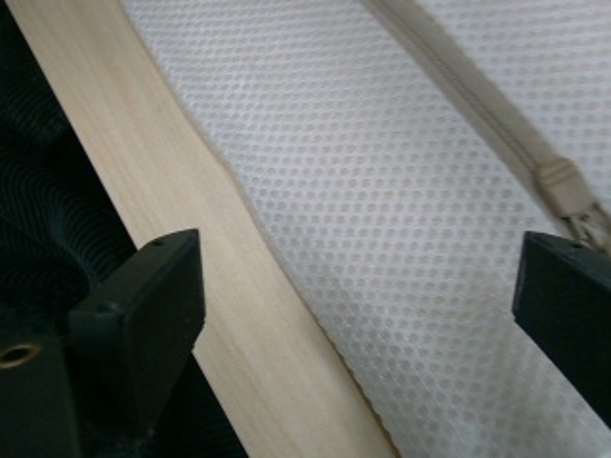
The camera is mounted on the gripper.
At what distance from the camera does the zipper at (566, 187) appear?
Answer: 0.119 meters.
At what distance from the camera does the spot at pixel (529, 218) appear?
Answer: 0.121 meters.
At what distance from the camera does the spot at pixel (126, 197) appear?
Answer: 0.166 meters.
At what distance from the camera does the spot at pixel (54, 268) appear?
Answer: 0.206 meters.
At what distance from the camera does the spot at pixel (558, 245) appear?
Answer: 0.083 meters.
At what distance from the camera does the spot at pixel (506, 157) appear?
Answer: 0.126 meters.
